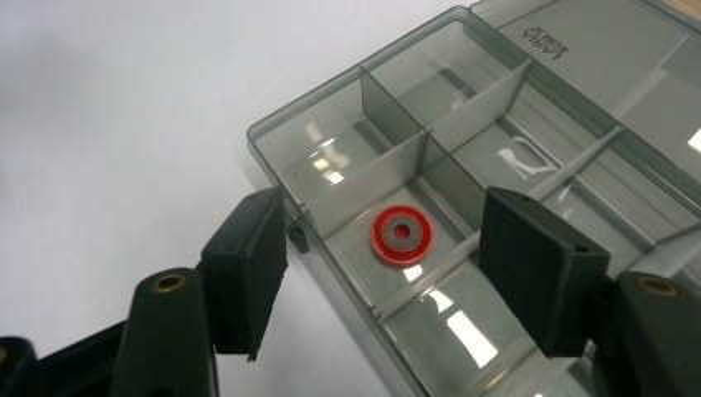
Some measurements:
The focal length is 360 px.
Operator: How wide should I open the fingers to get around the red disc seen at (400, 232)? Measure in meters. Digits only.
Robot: 0.028
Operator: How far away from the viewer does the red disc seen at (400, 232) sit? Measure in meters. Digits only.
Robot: 0.174
